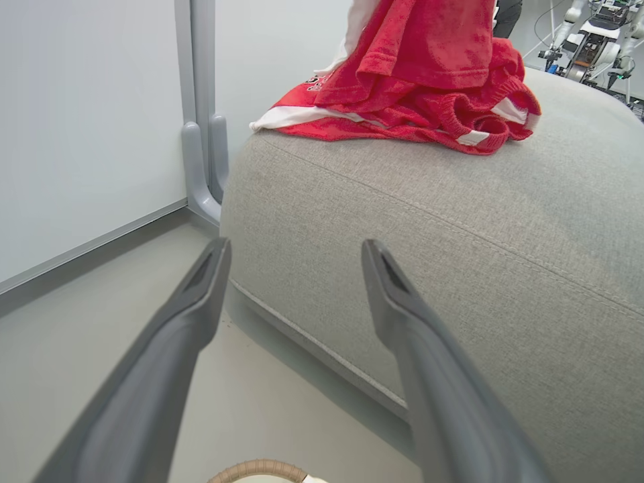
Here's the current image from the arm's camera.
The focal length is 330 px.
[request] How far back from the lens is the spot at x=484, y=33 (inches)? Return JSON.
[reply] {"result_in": 13.3}
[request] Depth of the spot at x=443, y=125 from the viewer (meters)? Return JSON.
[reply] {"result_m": 0.344}
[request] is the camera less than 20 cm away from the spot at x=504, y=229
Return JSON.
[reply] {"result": false}
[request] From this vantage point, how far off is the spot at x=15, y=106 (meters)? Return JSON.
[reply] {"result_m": 0.370}
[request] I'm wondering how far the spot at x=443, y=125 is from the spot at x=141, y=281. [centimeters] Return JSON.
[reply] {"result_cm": 56.3}
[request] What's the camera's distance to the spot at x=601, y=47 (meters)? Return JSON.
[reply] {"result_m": 1.842}
